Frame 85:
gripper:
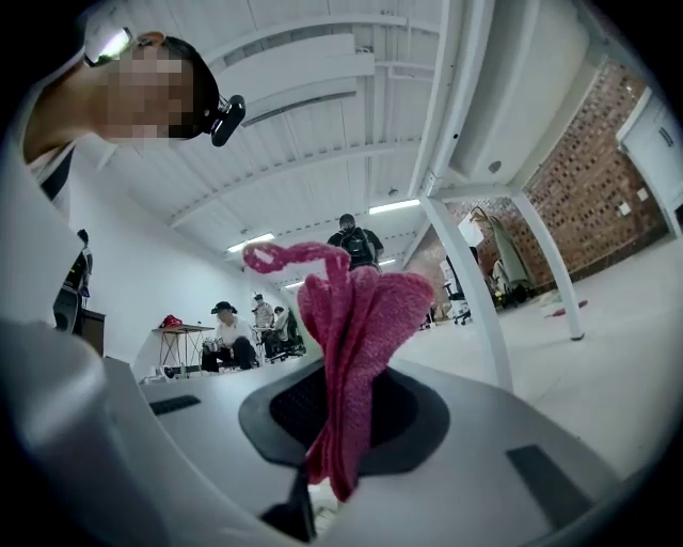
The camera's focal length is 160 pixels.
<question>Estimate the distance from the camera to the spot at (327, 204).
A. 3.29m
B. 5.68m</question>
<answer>A</answer>
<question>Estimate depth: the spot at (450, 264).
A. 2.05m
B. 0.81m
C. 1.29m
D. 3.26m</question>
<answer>A</answer>
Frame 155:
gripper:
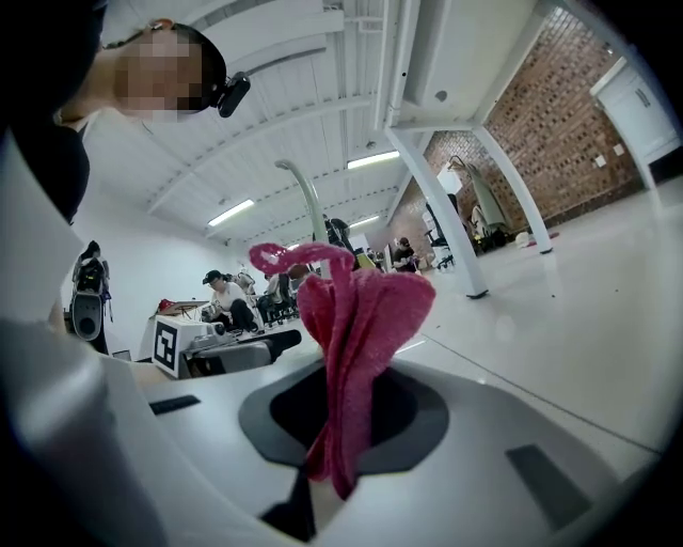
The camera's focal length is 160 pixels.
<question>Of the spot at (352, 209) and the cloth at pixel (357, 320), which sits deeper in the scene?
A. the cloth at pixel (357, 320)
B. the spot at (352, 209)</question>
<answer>B</answer>
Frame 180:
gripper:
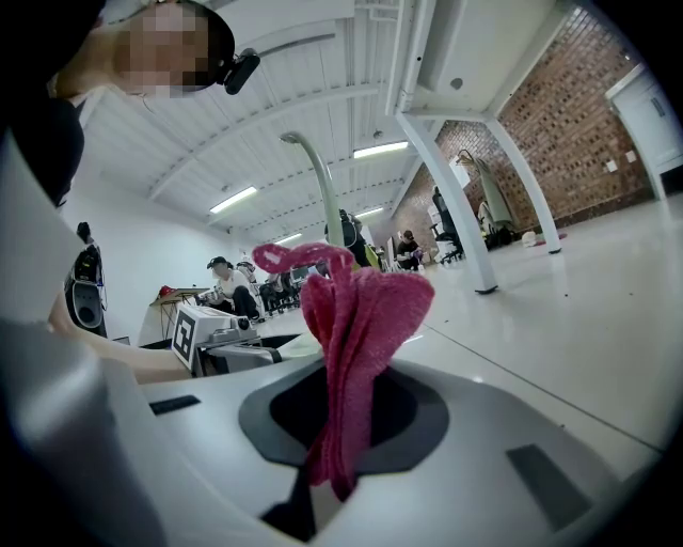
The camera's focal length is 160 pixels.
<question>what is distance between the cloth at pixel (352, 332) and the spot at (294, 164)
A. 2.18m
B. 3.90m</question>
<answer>B</answer>
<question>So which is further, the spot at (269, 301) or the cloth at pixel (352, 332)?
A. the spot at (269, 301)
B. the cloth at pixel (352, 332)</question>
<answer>A</answer>
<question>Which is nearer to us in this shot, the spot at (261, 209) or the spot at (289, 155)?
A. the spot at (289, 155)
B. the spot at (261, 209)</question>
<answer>A</answer>
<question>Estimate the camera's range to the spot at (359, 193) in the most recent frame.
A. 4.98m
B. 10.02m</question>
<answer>A</answer>
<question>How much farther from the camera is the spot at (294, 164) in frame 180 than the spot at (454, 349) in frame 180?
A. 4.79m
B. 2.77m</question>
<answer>B</answer>
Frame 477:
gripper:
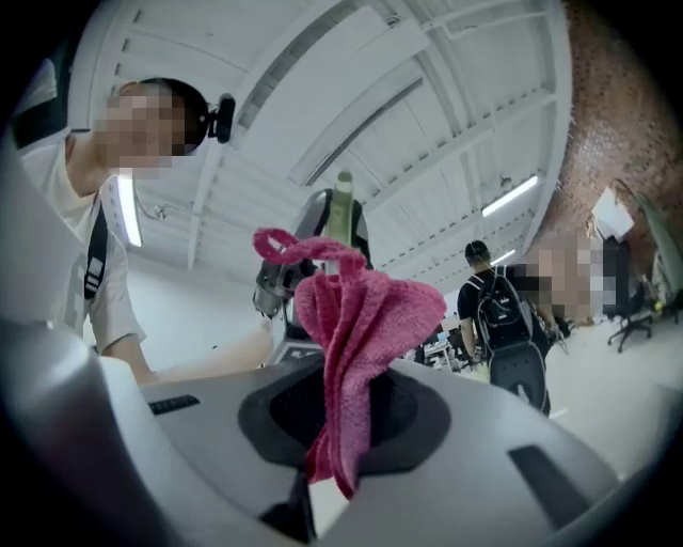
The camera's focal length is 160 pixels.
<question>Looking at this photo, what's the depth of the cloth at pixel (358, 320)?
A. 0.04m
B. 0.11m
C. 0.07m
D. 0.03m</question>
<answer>C</answer>
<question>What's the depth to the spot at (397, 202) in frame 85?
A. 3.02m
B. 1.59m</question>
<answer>A</answer>
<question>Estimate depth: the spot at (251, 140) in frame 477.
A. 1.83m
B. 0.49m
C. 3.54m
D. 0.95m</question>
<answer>D</answer>
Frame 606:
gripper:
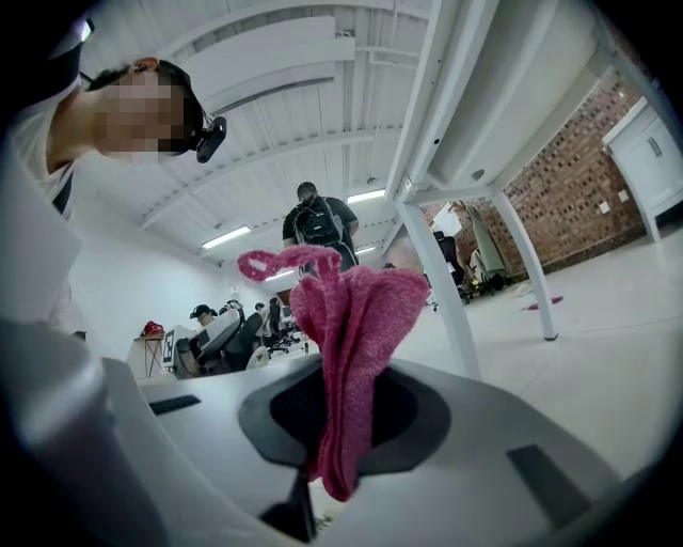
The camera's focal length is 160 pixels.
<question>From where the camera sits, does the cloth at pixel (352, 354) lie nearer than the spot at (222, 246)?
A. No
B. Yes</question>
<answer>B</answer>
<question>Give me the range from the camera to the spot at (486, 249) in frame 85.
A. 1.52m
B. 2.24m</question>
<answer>B</answer>
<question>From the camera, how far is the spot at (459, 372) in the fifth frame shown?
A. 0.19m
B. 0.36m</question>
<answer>B</answer>
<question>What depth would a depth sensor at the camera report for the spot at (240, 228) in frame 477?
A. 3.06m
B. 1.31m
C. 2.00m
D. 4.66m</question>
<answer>C</answer>
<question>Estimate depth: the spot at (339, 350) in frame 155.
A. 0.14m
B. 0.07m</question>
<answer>B</answer>
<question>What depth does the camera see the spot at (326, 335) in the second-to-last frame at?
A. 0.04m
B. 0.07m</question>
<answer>B</answer>
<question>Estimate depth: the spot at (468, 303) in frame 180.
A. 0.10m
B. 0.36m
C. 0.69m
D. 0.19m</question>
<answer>B</answer>
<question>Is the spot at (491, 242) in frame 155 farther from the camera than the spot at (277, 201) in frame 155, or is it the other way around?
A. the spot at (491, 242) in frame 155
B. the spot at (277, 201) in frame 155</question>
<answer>B</answer>
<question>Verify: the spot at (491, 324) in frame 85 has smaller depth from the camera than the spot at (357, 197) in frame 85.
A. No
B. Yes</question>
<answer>B</answer>
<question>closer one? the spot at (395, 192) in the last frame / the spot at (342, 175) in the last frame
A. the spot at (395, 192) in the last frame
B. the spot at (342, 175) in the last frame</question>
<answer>A</answer>
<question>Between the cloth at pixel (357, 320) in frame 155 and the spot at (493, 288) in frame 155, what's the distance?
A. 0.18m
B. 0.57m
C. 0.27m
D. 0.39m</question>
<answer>B</answer>
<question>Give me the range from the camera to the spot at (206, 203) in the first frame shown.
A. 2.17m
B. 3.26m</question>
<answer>A</answer>
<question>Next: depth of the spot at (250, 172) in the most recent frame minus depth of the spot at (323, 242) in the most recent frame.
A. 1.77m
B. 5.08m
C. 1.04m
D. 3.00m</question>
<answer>C</answer>
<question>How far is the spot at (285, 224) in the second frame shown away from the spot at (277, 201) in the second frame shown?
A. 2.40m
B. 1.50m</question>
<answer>B</answer>
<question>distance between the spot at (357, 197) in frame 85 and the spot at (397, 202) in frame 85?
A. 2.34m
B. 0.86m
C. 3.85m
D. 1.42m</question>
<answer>B</answer>
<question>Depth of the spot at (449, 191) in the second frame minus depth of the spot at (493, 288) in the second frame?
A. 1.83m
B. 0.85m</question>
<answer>A</answer>
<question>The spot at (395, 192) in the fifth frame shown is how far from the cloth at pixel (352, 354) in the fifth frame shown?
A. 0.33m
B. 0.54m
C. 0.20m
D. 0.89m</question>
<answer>B</answer>
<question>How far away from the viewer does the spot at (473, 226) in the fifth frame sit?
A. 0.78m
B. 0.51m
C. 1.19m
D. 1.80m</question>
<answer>D</answer>
